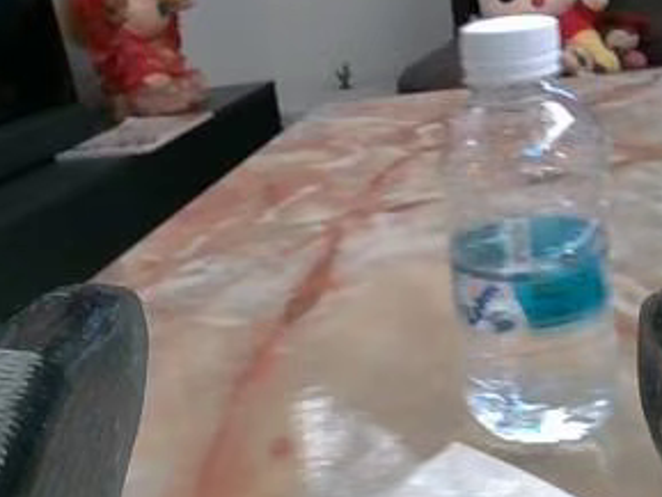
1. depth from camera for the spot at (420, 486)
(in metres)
0.263 metres.
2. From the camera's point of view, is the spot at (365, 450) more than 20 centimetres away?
Yes.
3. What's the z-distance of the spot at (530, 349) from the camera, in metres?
0.289 metres.
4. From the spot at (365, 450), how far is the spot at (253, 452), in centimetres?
4.1 centimetres.
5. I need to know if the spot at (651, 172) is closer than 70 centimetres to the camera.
Yes.
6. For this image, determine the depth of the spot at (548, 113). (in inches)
10.9 inches.
